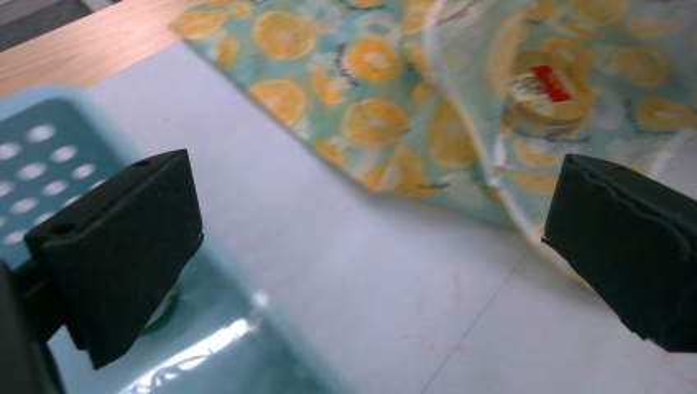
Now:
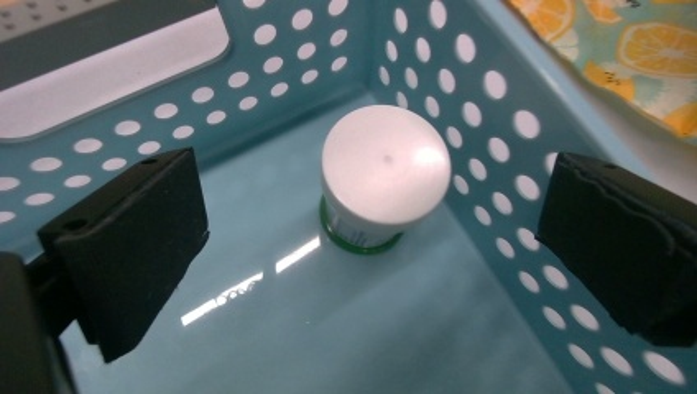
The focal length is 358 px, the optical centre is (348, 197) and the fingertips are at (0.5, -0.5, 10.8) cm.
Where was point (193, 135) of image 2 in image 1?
out of view
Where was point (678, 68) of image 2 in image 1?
[376, 136]
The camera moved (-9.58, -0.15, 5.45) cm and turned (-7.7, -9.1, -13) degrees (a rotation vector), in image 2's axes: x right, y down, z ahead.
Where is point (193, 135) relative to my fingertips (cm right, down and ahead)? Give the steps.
In image 1: out of view, so can't triangulate
Depth ≈ 15.2 cm
Right of the camera = (x − centre x) × depth / focal length = (193 − 348) × 15.2 / 358 = -6.6 cm
Down from the camera = (y − centre y) × depth / focal length = (135 − 197) × 15.2 / 358 = -2.6 cm
Offset = (right, down, depth) − fingertips = (-6.6, -2.6, 15.2) − (0.5, -0.5, 10.8) = (-7.1, -2.1, 4.4) cm
Between the fingers? no
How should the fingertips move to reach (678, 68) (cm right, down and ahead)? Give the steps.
In image 1: (376, 136)
Lens distortion: small
With the camera's turn undone = (376, 136) rotated by (7.7, 9.1, 13) degrees = (456, 98)
Disparity in x = 456 − 678 = -222 px
Pixels from centre = 456 − 348 = 108 px
Depth = (focal length × move right − pixels from centre × move ahead) / disparity = (358 × (-9.58) − 108 × 5.45) / (-222) = (-3429.64 − 588.6) / (-222) = -4018.24 / (-222) = 18.1 cm
Right of the camera = (x − centre x) × depth / focal length = (678 − 348) × 18.1 / 358 = 16.7 cm
Down from the camera = (y − centre y) × depth / focal length = (68 − 197) × 18.1 / 358 = -6.5 cm
Offset = (right, down, depth) − fingertips = (16.7, -6.5, 18.1) − (0.5, -0.5, 10.8) = (16.2, -6.0, 7.3) cm
Between the fingers? no
